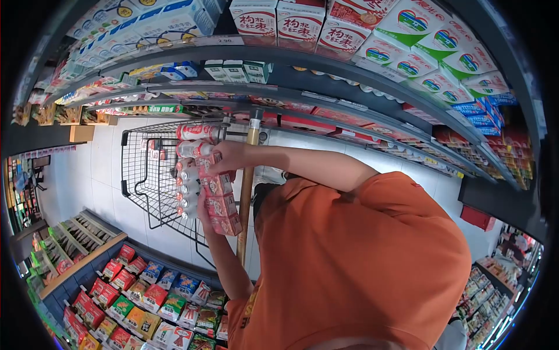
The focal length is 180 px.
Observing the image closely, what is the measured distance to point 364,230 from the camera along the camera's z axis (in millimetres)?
219

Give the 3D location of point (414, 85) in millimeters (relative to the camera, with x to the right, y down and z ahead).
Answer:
(277, -188, 247)

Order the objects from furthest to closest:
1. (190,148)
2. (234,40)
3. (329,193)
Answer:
(190,148), (329,193), (234,40)

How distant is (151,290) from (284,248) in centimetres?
168.1

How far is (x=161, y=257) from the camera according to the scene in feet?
5.029

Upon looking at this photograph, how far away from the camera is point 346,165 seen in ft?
1.088

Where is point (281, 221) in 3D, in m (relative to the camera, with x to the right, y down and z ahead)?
(0.010, 0.094, 0.393)

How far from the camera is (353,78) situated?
0.349m

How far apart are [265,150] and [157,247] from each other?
1910 mm

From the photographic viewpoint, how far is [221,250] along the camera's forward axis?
449mm

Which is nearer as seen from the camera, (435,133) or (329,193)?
(329,193)

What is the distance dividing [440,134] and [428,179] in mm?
1327

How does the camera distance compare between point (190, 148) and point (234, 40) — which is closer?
point (234, 40)

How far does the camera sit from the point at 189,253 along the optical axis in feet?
4.942

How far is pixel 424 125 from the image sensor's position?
0.541 meters

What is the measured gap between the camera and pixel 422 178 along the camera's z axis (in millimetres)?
1440

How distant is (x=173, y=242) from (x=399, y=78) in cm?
194.3

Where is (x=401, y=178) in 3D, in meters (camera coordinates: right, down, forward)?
(0.230, -0.001, 0.274)

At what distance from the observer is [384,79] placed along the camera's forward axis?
286 mm

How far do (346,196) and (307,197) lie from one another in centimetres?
9.5

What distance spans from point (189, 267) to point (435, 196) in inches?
112.45

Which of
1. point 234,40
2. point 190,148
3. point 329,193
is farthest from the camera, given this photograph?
point 190,148

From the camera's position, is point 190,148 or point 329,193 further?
point 190,148
